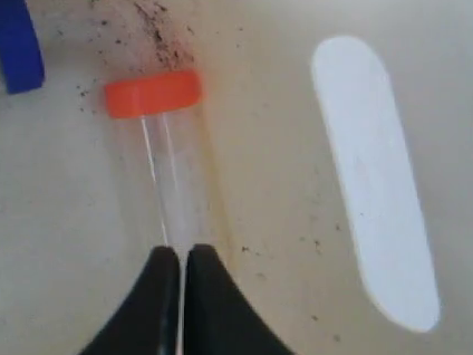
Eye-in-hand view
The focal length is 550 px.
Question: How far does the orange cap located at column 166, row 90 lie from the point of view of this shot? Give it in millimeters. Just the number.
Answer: 206

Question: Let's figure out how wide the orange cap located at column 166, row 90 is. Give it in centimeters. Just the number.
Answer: 1.4

